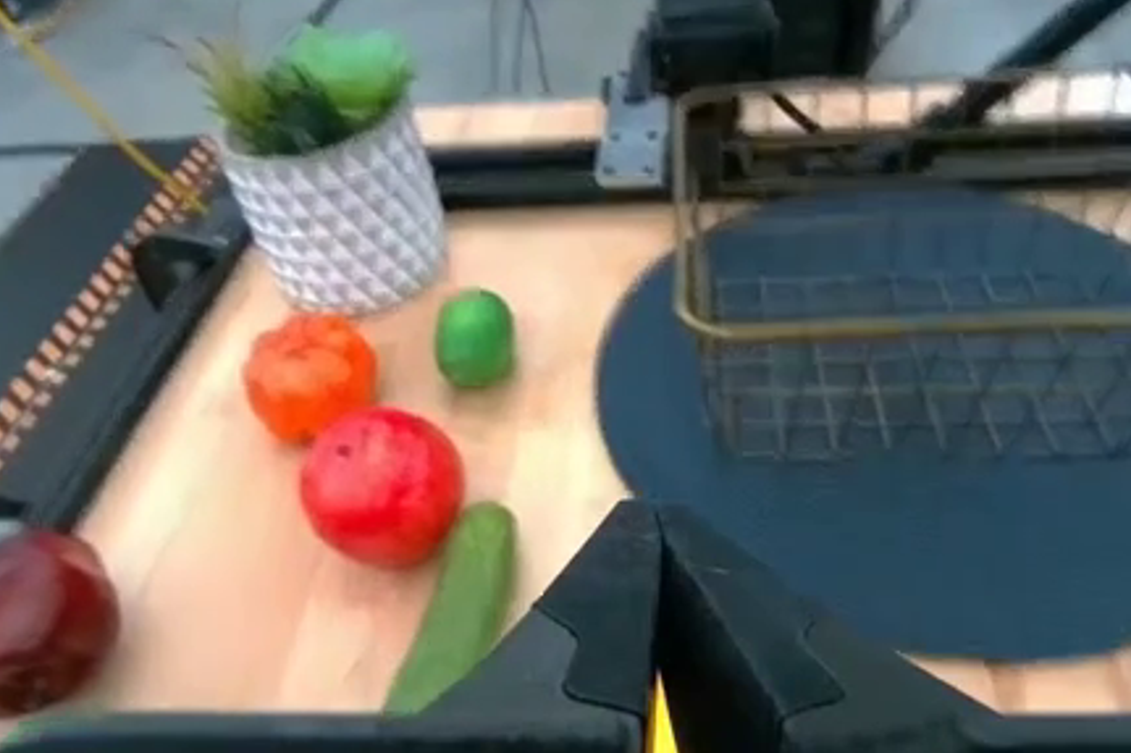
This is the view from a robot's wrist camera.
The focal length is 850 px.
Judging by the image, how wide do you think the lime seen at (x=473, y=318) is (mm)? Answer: 46 mm
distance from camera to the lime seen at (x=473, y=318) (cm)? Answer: 51.3 cm
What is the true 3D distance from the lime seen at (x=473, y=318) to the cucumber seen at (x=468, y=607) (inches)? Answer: 7.5 in
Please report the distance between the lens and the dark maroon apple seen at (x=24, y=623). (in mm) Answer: 374 mm
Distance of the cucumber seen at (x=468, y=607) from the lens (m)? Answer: 0.387 m
